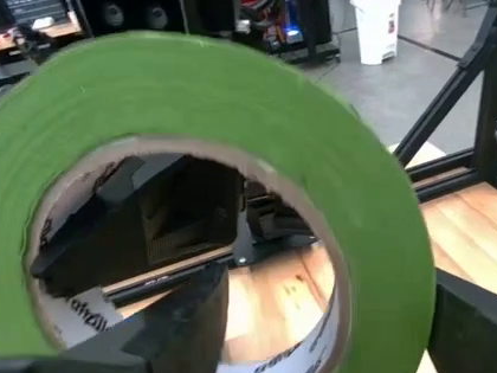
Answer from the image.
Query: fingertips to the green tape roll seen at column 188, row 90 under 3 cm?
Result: Nope
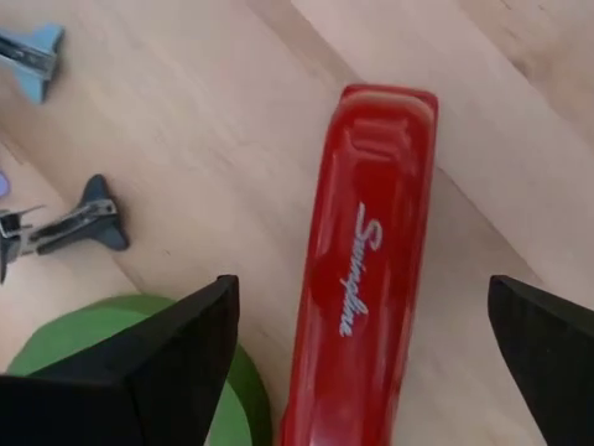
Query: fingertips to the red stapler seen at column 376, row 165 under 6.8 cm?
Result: Yep
